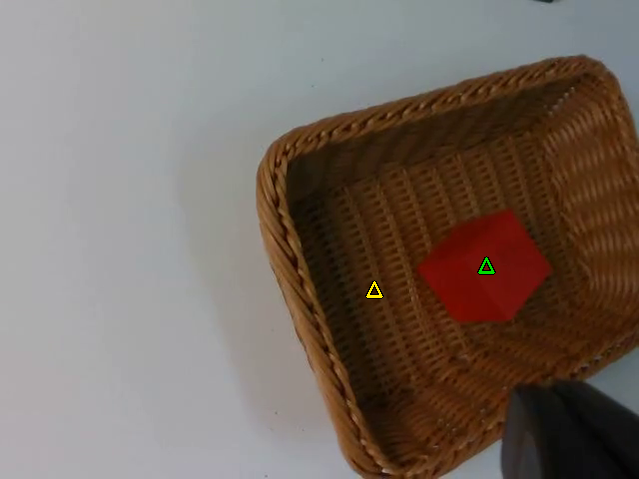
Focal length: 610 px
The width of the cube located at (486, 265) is 6.7 centimeters.
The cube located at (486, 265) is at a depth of 36.1 centimeters.
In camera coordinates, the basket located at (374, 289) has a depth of 38.6 centimeters.
